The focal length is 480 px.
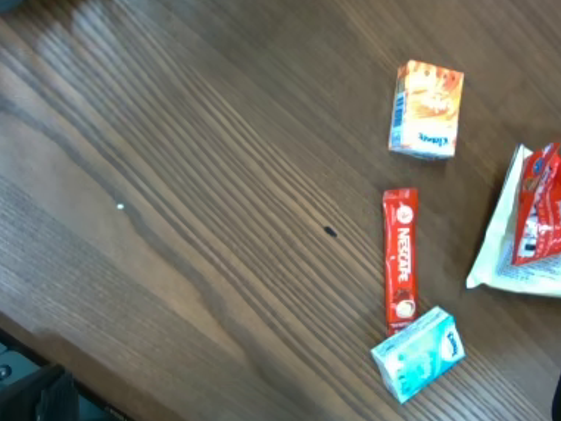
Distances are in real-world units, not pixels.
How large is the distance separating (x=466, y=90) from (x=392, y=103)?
0.077 metres

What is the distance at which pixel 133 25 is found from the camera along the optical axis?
1.204ft

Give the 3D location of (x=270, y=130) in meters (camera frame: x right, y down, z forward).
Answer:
(-0.008, -0.065, 0.391)

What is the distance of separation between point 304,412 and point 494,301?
0.207 metres

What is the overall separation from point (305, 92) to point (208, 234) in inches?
5.56

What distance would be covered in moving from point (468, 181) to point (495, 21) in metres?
0.153

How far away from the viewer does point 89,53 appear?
0.361 meters

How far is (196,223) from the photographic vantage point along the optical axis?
0.381 metres

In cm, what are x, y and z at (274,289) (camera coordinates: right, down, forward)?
(-0.4, 6.5, 39.5)

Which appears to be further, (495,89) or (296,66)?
(495,89)

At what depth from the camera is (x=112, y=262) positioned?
1.207 ft

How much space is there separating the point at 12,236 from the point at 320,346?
251mm

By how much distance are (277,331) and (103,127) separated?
20.9 cm

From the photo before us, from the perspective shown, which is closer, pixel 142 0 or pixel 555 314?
pixel 142 0

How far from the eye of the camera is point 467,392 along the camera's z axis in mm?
439

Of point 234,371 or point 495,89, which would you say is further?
point 495,89

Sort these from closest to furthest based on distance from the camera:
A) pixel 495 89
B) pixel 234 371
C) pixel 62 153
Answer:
pixel 62 153 → pixel 234 371 → pixel 495 89

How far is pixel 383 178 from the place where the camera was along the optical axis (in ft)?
1.359

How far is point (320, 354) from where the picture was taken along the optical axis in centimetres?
40.5

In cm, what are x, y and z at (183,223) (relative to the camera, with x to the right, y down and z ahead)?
(-7.5, 1.0, 37.8)

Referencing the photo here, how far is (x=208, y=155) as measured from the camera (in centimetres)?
38.1

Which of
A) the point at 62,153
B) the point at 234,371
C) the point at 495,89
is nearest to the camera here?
the point at 62,153

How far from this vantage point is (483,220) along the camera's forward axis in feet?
1.437
